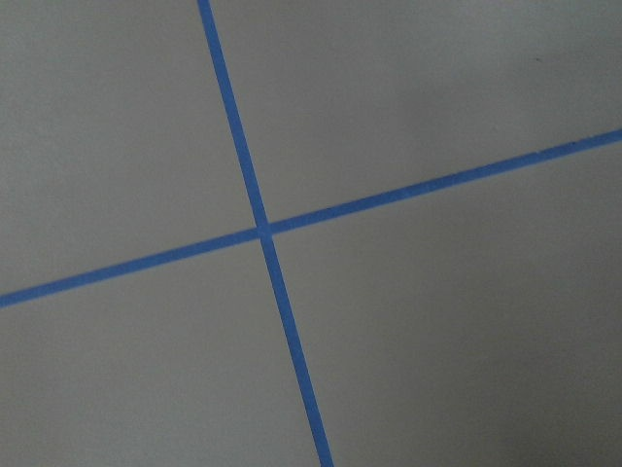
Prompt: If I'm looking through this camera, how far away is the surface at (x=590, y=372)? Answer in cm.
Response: The surface at (x=590, y=372) lies at roughly 36.5 cm from the camera.

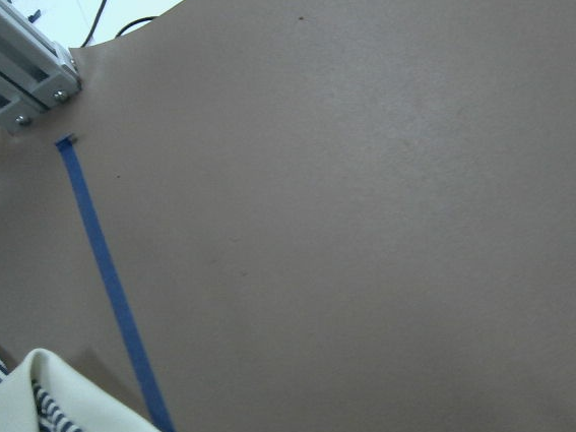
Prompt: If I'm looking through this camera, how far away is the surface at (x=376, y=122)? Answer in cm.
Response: The surface at (x=376, y=122) lies at roughly 27.4 cm from the camera.

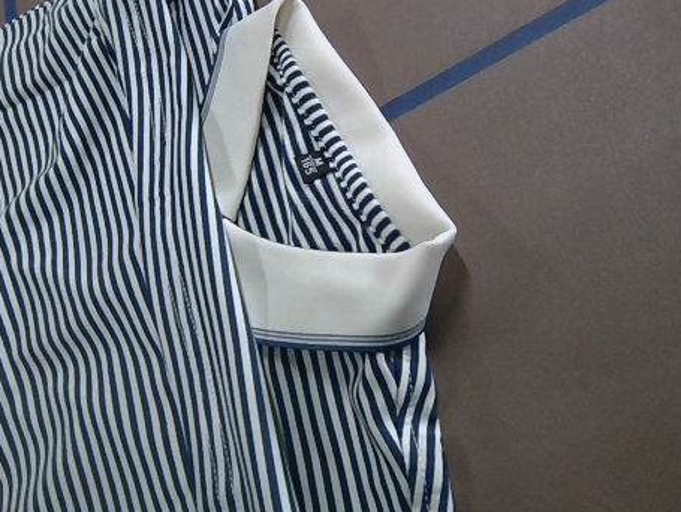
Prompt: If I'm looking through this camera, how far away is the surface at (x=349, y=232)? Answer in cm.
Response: The surface at (x=349, y=232) lies at roughly 29.6 cm from the camera.

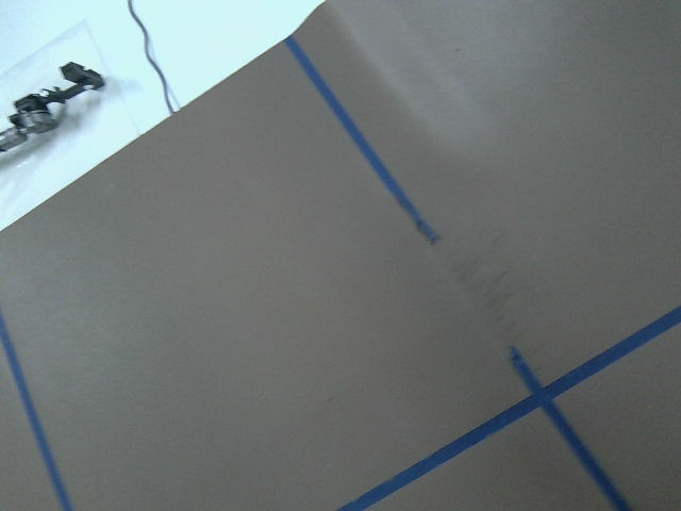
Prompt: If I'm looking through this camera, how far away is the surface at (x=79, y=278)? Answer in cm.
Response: The surface at (x=79, y=278) lies at roughly 47.5 cm from the camera.

